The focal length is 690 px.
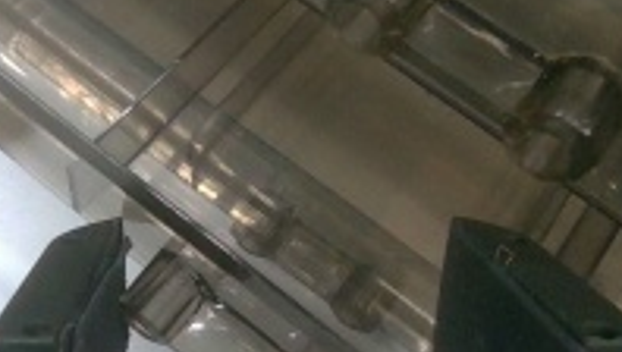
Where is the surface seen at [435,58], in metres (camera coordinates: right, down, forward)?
(0.014, -0.014, 0.084)

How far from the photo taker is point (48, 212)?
0.488 feet

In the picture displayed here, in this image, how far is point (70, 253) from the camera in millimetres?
84

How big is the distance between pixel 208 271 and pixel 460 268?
0.111 feet

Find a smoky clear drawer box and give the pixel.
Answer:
[306,99]

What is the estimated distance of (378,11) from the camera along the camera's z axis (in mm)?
82

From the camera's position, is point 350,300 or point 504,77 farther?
point 350,300

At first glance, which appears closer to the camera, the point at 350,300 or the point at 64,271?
the point at 64,271

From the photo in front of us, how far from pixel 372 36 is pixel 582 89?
0.02m

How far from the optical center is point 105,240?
8.9cm

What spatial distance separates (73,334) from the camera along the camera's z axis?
67 mm

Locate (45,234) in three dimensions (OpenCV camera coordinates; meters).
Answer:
(-0.060, 0.013, 0.146)

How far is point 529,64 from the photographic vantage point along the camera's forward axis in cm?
8.4

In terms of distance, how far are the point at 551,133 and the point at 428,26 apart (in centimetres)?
1.9

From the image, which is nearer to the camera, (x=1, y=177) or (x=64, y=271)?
(x=64, y=271)

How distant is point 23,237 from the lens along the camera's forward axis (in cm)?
14.5

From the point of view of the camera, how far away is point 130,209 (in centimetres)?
9.2
